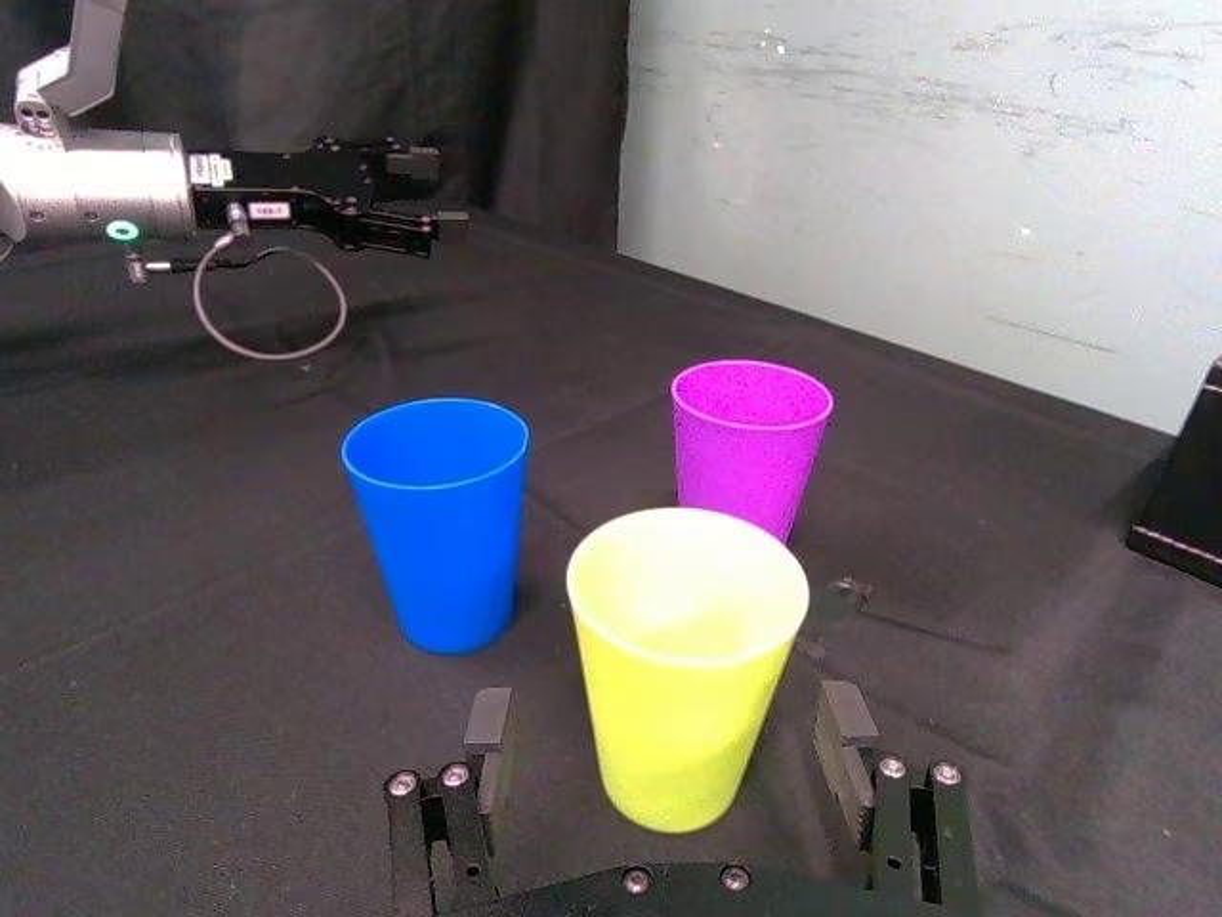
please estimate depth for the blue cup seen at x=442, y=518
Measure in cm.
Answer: 24.0cm
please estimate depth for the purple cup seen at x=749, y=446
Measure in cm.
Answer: 27.7cm
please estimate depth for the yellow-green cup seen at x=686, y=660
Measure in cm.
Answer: 17.3cm
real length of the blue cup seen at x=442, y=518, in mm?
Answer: 95mm
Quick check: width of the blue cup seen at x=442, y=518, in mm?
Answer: 53mm
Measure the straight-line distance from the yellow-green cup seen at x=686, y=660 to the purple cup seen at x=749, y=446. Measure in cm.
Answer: 12.1cm
